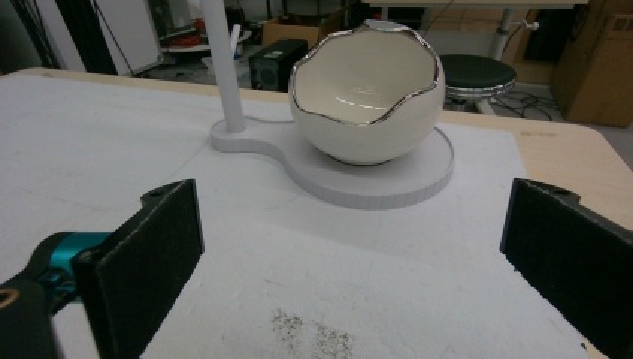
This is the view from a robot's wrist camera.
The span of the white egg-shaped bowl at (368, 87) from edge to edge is 12.3 cm.
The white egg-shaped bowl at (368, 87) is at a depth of 33.0 cm.
